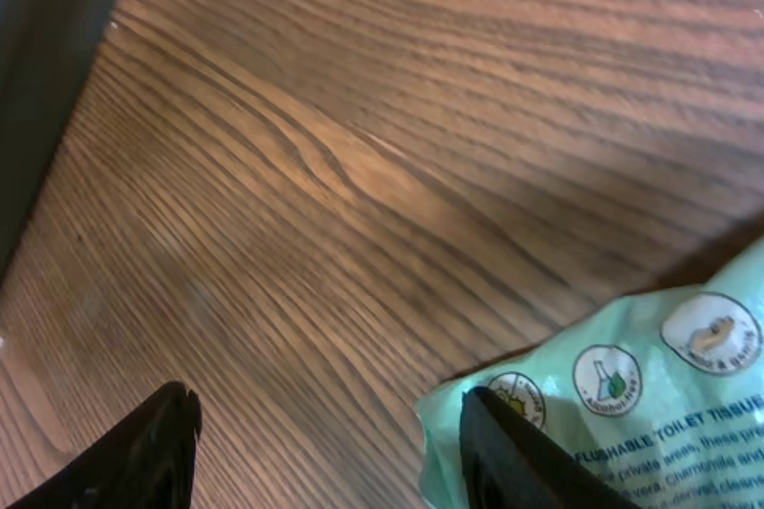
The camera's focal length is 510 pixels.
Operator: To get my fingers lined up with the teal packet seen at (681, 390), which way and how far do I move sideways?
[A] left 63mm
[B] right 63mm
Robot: [B] right 63mm
